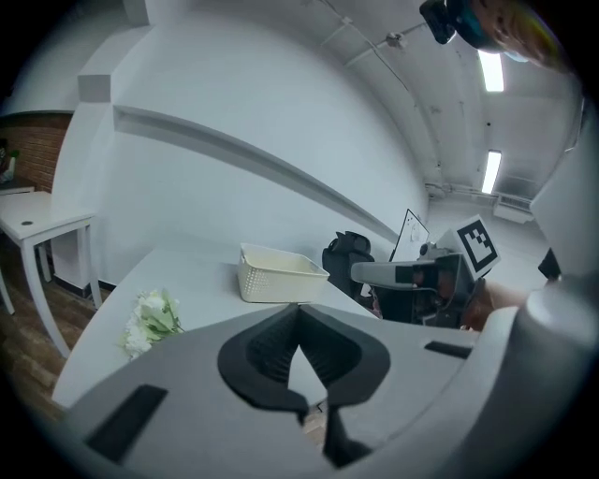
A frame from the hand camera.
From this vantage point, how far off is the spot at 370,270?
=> 6.1 inches.
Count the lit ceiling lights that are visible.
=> There are two lit ceiling lights.
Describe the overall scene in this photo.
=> A wide fisheye view shows a room with white walls and a white table holding a cream-coloured basket and some white flowers with green leaves. A gripper with dark jaws fills the foreground, and another device with a black-and-white square marker is on the right. A second white table stands on a wood-look floor at the left, near a patch of brick wall.
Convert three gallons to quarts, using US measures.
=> 12 quarts
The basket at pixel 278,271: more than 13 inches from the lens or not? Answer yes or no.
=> Yes.
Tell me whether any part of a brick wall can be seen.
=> Yes, at the far left.
